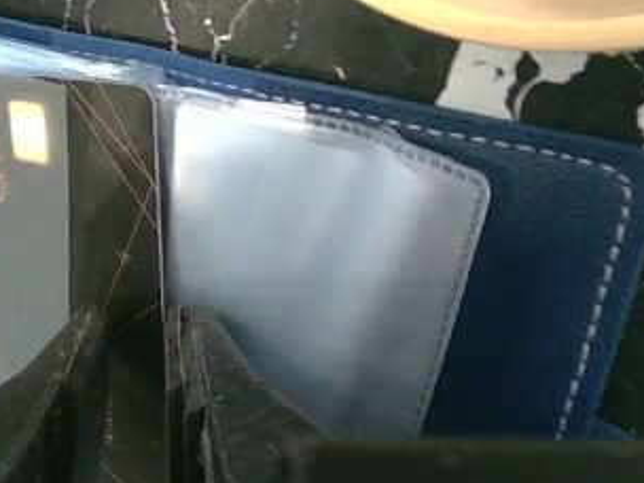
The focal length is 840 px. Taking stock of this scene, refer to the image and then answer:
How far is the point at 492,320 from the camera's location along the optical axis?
130 millimetres

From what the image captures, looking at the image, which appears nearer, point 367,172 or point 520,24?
point 520,24

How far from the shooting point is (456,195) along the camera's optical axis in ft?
0.409

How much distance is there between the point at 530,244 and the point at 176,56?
0.208 feet

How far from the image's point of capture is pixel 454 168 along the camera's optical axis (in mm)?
124

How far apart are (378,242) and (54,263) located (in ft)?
0.210

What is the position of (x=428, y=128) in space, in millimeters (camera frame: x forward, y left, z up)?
(125, -15, 16)

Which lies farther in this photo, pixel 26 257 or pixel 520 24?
pixel 26 257

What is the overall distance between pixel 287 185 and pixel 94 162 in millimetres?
36

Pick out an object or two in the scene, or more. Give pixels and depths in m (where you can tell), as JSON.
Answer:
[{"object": "dark credit card marked VIP", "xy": [22, 208], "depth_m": 0.153}, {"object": "open holder", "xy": [560, 263], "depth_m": 0.123}, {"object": "clear pocket", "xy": [329, 263]}]

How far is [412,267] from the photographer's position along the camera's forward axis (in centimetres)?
13.1

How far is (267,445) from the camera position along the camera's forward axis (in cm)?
8.4

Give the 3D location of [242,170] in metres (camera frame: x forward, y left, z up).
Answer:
(0.136, 0.013, 0.012)

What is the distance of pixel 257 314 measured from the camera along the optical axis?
5.64 inches

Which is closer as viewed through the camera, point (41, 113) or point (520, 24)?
point (520, 24)

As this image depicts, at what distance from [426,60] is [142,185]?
52mm

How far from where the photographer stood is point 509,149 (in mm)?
121

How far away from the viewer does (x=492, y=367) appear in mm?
132
